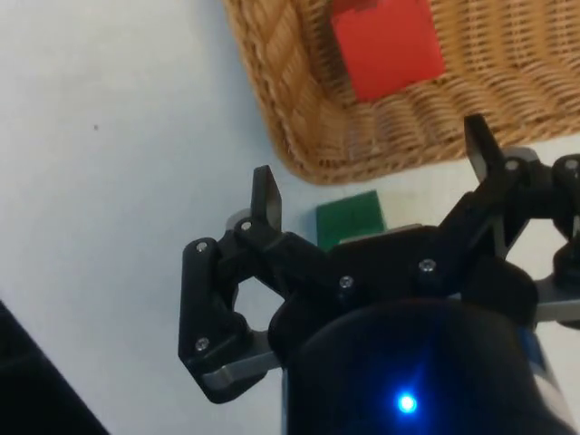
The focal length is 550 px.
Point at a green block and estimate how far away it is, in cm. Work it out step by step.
Location: (355, 217)
Edges: (317, 229), (381, 211)
Size in the image = sqrt((381 - 317)**2 + (229 - 211)**2) = 66 px
Physical size ~ 4.8 cm
Distance from the camera = focal length * physical size / size in the image = 550 * 4.8 / 66 = 40.0 cm
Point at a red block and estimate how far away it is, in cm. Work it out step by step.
Location: (387, 40)
Edges: (342, 52), (434, 30)
Size in the image = sqrt((434 - 342)**2 + (52 - 30)**2) = 95 px
Physical size ~ 4.8 cm
Distance from the camera = focal length * physical size / size in the image = 550 * 4.8 / 95 = 27.8 cm
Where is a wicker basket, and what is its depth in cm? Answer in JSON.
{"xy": [510, 50], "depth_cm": 34.1}
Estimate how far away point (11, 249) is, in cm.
46.6
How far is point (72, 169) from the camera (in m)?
0.42
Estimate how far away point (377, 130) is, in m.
0.35
